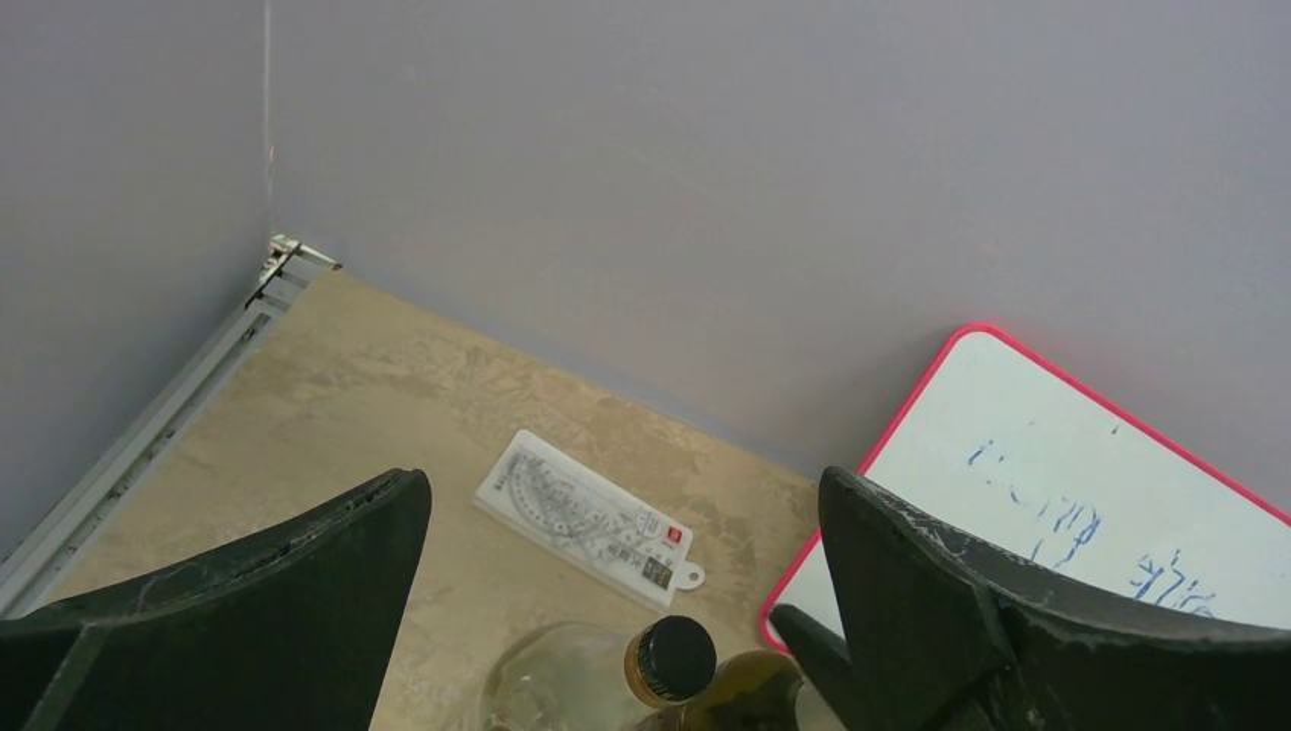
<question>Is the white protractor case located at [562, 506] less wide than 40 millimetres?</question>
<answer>No.</answer>
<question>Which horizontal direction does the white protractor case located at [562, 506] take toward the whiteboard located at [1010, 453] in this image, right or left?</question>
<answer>Right.</answer>
